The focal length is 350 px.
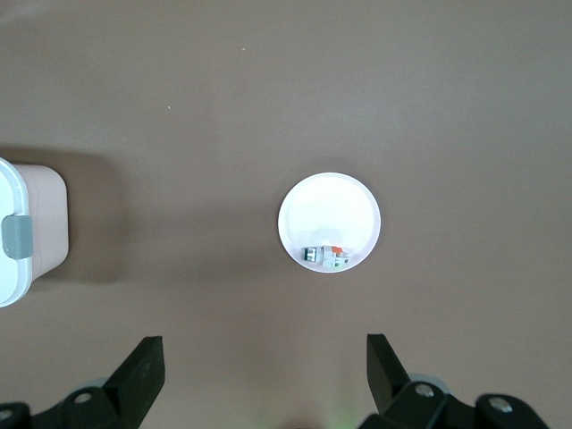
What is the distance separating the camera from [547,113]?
1.951 feet

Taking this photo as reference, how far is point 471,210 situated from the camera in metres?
0.628

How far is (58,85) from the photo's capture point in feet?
2.030

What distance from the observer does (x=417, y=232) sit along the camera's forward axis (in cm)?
63.9

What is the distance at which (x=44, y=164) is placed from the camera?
0.643 metres

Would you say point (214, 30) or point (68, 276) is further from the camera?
point (68, 276)

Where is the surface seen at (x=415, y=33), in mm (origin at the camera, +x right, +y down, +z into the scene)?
(215, -309, 582)

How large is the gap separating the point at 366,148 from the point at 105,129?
0.476 metres

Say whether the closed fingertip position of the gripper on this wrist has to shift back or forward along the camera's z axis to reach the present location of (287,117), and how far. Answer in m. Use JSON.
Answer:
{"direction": "forward", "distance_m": 0.450}

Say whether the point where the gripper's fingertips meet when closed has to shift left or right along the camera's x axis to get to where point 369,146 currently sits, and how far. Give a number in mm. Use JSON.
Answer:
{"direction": "right", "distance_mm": 156}

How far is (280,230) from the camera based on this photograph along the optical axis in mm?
632

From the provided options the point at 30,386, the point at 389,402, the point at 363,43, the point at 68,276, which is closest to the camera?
the point at 389,402

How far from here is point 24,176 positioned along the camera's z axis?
20.85 inches

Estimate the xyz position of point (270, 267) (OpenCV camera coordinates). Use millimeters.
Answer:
(-34, 99, 661)

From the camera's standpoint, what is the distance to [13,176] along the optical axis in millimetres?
498

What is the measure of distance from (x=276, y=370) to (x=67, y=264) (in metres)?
0.466

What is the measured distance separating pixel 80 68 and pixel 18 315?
50.8cm

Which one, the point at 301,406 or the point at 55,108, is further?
the point at 301,406

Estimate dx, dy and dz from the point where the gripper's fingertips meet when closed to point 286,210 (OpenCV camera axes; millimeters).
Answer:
(8, -70, 467)

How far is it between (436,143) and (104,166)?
0.608 m

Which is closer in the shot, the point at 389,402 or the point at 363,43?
the point at 389,402

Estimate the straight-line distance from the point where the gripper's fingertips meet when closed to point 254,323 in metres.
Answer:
0.543

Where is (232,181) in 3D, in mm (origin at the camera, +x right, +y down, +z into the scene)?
(-101, -62, 636)

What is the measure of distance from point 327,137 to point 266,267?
26.7cm

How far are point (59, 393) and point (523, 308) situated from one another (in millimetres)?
958

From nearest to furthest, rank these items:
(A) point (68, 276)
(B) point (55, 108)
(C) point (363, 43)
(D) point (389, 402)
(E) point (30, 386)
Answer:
(D) point (389, 402) < (C) point (363, 43) < (B) point (55, 108) < (A) point (68, 276) < (E) point (30, 386)

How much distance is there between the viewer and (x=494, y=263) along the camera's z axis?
64.3 centimetres
